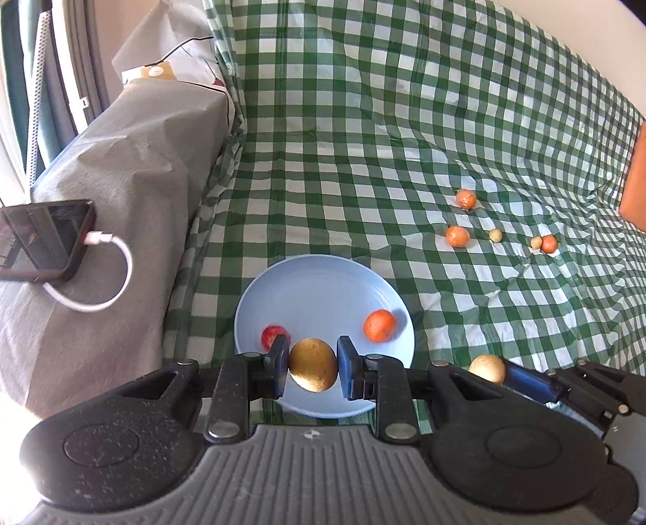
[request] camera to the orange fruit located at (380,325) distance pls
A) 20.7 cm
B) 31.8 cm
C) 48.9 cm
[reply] B
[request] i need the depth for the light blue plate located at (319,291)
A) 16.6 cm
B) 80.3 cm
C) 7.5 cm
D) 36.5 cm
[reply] D
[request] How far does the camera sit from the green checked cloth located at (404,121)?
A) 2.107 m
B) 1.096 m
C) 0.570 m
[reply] C
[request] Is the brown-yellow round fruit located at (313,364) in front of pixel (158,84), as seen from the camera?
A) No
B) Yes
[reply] B
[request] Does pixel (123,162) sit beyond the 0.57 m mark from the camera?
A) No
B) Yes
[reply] A
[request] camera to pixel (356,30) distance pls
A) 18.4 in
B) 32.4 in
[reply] A
